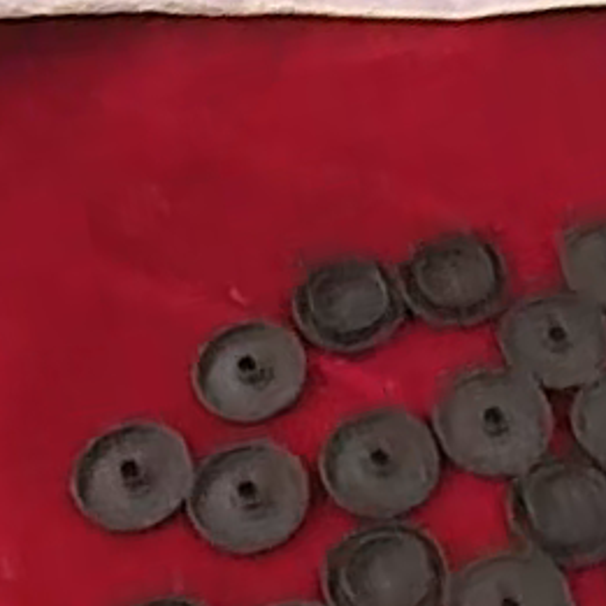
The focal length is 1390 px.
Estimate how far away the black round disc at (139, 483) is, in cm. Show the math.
Opposite edges: (71, 475), (194, 475)
Real size ≈ 3.5 cm
Size in pixels = 194 - 71 = 123 px
Distance from the camera = focal length × real size / size in pixels = 1390 × 3.5 / 123 = 39.6 cm
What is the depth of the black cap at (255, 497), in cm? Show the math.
Opposite edges: (187, 499), (310, 499)
Real size ≈ 3.4 cm
Size in pixels = 310 - 187 = 123 px
Distance from the camera = focal length × real size / size in pixels = 1390 × 3.4 / 123 = 38.4 cm
